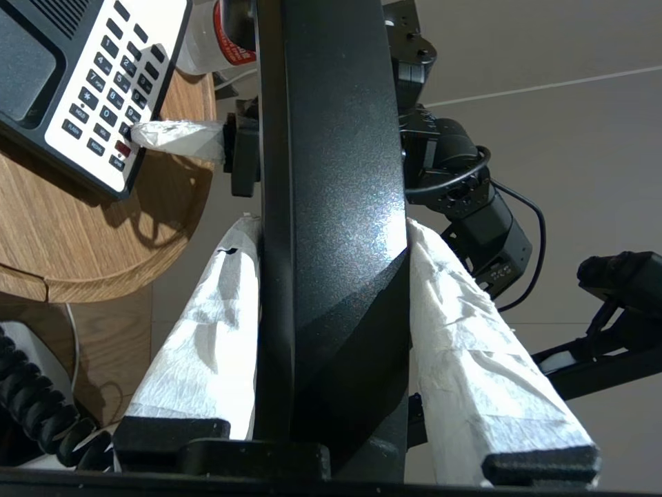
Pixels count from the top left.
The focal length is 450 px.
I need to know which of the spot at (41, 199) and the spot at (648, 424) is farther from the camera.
the spot at (648, 424)

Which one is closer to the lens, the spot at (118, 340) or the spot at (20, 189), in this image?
the spot at (20, 189)

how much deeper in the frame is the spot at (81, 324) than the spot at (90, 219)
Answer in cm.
70.1 centimetres

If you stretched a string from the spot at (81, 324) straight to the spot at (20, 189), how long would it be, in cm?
89.1 centimetres

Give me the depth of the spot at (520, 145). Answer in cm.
94.9 centimetres

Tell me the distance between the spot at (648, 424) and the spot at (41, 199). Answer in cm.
91.8 centimetres

